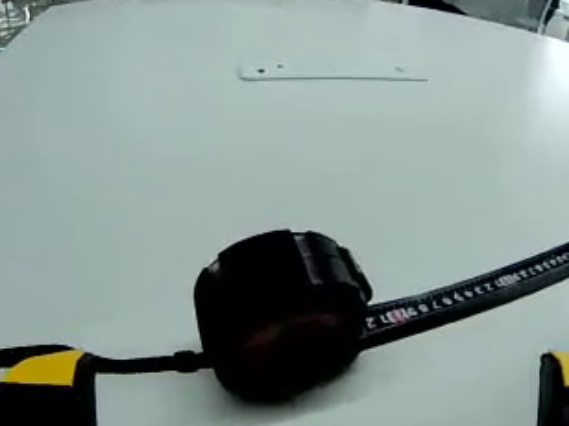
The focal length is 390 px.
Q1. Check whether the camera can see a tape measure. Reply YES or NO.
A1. YES

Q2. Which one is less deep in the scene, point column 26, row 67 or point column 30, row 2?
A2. point column 26, row 67

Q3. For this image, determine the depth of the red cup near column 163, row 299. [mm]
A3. red cup not visible

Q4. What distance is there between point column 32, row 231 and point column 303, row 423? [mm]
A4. 243

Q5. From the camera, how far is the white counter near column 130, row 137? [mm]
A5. 371

